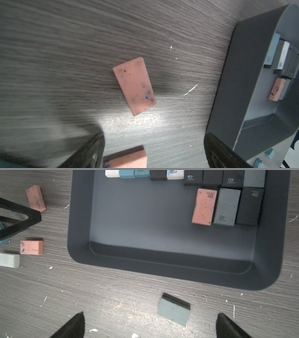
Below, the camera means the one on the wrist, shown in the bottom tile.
Prompt: How far must the jaws travel forward to reach the level of the storage box @ 79,204? Reply in plain English.
Response: 15.0 cm more.

Prompt: What's the remaining forward stroke to the grey eraser @ 173,311? Reply in plain English.
Response: Around 7.3 cm forward.

Prompt: Measure the sideways offset of the storage box @ 79,204 from the jaws. Reply in plain English.
Response: From here, 11.7 cm left.

Prompt: From the wrist camera, does the grey eraser @ 173,311 show up left or right of the gripper? Reply in plain English.
Response: I'd say right.

